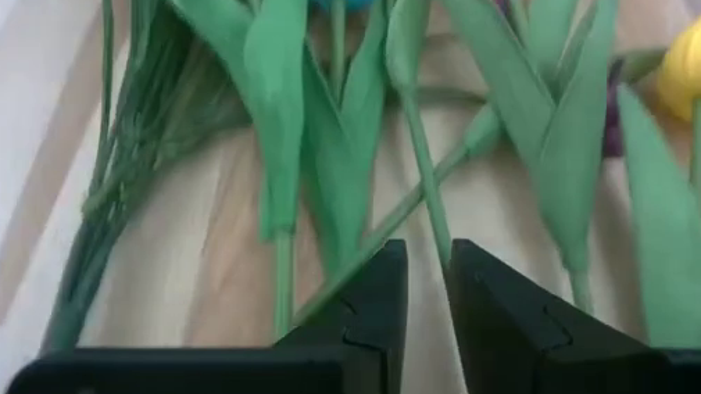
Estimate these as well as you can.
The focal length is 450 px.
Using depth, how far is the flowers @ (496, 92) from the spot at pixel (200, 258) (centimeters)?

9.6 cm.

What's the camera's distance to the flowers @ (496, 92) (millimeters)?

128 mm.

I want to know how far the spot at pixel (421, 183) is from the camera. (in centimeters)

13.2 cm.

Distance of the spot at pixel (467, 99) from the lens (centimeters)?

14.9 cm.

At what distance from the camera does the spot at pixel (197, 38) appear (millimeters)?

151 mm.

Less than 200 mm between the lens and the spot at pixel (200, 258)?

Yes.

